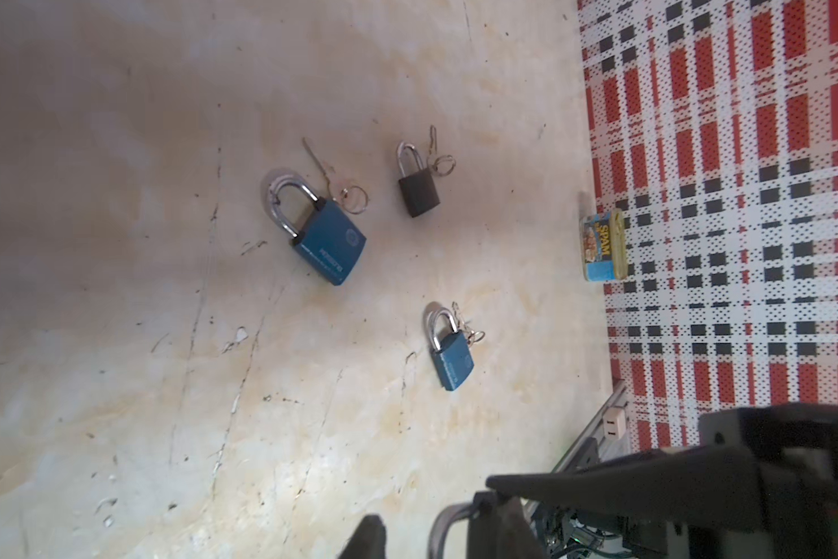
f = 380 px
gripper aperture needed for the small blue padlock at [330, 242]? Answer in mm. approximately 37 mm
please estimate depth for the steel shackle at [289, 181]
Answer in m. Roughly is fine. approximately 0.22 m
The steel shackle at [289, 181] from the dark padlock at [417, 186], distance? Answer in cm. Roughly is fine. approximately 11 cm
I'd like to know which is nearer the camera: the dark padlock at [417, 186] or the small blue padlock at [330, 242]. the small blue padlock
